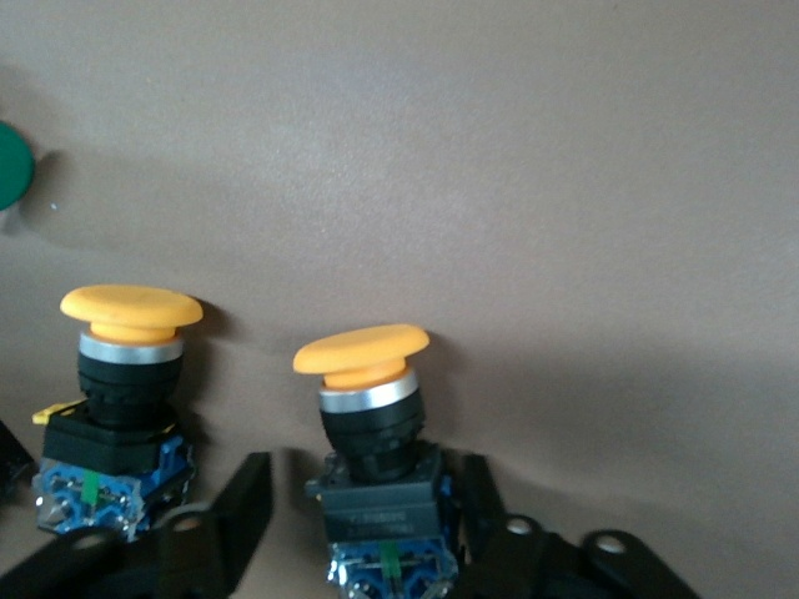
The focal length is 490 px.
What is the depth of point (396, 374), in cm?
13.4
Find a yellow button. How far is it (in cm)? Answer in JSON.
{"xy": [362, 358], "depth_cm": 13.0}
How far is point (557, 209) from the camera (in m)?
0.147
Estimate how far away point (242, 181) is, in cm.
16.2
